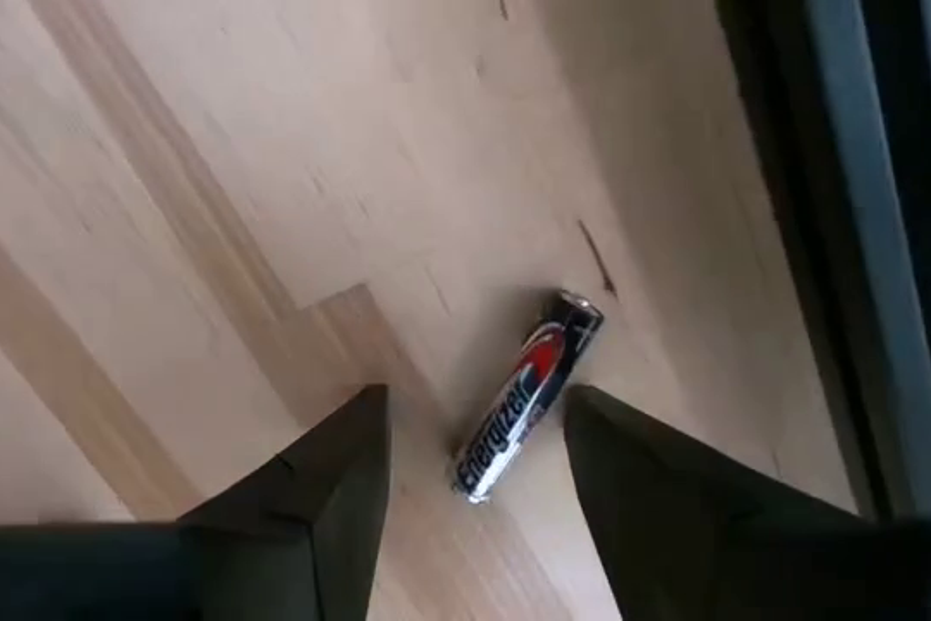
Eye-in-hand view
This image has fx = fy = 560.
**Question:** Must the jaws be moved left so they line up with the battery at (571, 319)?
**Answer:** no

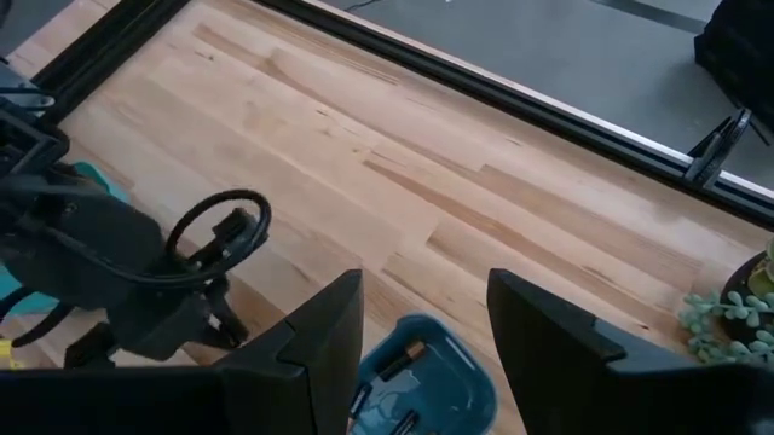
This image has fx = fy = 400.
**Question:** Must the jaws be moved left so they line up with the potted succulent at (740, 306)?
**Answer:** no

